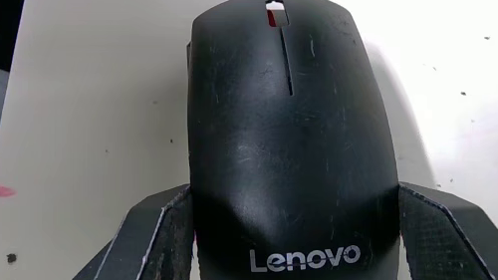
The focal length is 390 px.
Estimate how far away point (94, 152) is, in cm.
13.5
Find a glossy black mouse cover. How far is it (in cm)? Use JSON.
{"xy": [295, 184], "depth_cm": 8.7}
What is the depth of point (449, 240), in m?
0.070
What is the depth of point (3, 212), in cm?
12.9
